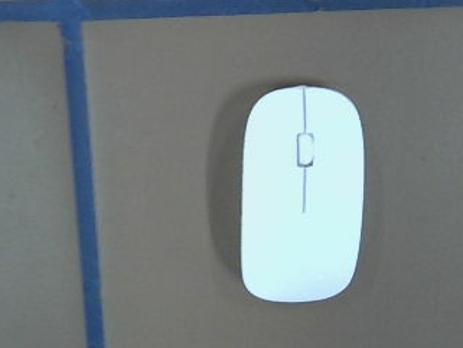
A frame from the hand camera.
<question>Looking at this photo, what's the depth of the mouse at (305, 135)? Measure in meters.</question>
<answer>0.321 meters</answer>
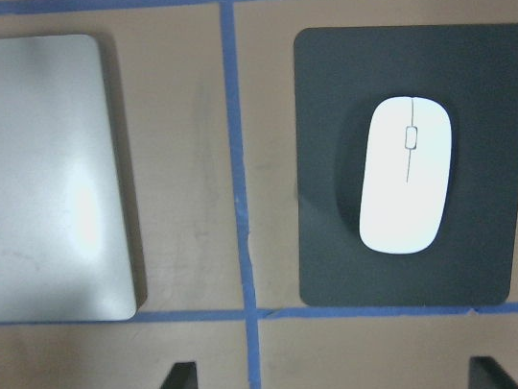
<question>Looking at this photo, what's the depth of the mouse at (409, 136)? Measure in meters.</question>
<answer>0.302 meters</answer>
